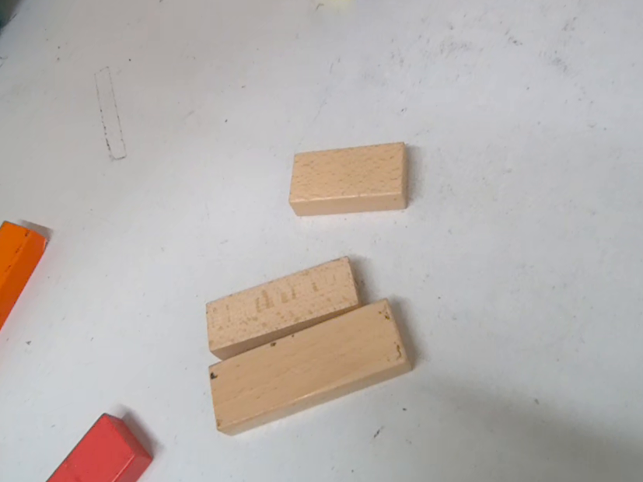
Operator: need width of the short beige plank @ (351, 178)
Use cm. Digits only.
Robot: 3.3
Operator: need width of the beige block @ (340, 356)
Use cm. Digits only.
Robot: 3.2
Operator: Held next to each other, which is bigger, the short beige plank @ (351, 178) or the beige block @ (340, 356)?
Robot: beige block
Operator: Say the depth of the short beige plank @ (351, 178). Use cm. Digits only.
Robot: 27.1
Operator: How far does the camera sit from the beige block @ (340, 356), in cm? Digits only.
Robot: 23.3
